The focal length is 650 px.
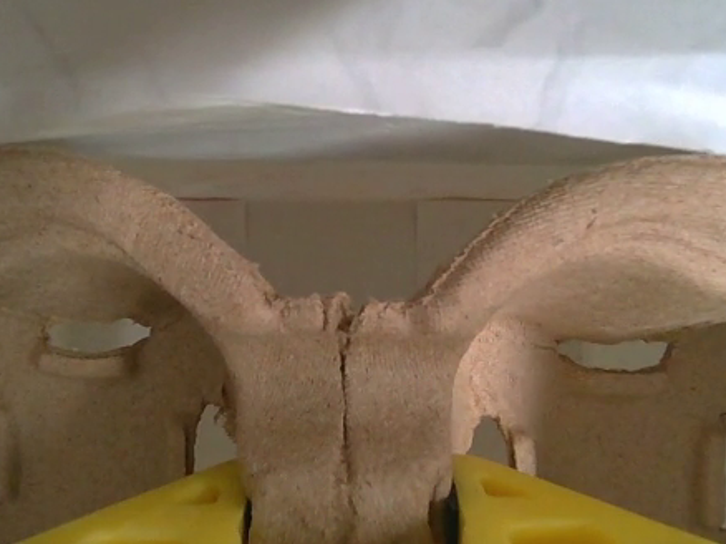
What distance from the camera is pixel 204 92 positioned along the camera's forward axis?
2.72 inches

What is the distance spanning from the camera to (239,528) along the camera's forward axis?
0.072m

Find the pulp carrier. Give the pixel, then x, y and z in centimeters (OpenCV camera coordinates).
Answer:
[638,249], at (3.2, -0.3, 7.7)

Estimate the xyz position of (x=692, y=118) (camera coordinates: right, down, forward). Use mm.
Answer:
(36, -17, 72)

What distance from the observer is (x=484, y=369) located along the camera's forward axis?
0.098 meters

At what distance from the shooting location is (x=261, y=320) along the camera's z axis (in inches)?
2.82

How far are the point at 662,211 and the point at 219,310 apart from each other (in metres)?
0.051

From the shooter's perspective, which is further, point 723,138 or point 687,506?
point 687,506

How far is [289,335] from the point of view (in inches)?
2.81

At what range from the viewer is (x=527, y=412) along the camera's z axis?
0.341 feet

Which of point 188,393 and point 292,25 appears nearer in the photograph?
point 292,25

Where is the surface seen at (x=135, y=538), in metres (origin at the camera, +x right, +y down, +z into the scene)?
(-0.025, 0.029, 0.071)

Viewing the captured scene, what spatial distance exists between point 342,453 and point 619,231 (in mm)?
40

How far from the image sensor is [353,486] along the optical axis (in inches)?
2.80

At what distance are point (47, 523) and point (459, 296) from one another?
0.081m

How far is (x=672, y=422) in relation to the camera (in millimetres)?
106
